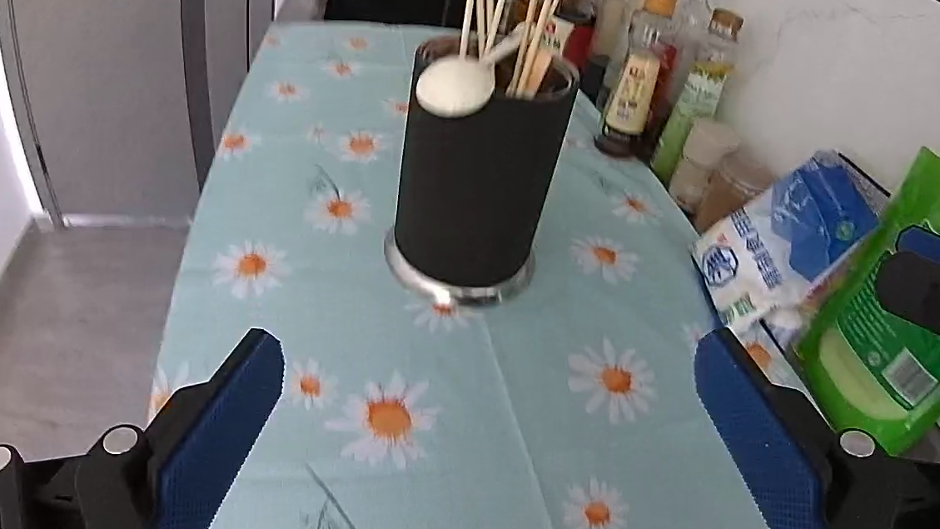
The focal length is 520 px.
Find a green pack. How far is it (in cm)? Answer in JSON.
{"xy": [886, 377], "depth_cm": 28.2}
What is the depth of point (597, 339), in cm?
36.3
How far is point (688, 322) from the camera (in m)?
0.390
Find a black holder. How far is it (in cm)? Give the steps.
Pixel: (474, 182)
Opposite edges: (403, 157), (549, 186)
Apparent size = √((549 - 403)² + (186 - 157)²) = 149 px
Actual size ≈ 9.9 cm
Distance from the camera = focal length × actual size / apparent size = 520 × 9.9 / 149 = 34.6 cm
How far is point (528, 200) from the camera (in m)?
0.337
